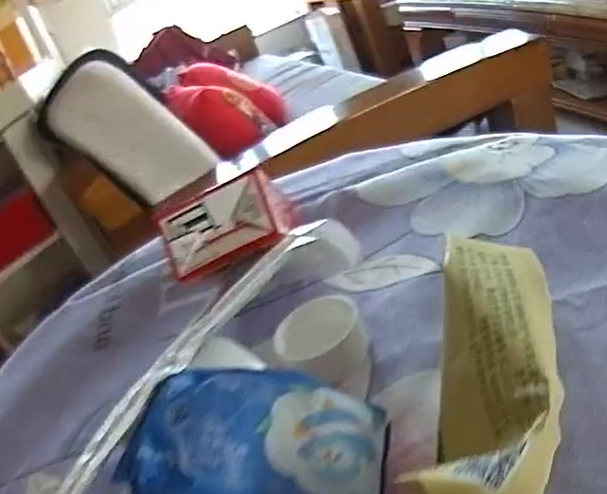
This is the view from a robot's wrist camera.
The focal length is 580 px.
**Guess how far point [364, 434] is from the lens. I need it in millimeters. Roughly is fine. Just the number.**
168

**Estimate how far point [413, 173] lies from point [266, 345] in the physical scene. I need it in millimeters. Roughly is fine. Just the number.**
127

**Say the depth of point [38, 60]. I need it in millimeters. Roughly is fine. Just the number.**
1549

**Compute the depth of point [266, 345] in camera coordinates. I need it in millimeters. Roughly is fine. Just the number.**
246

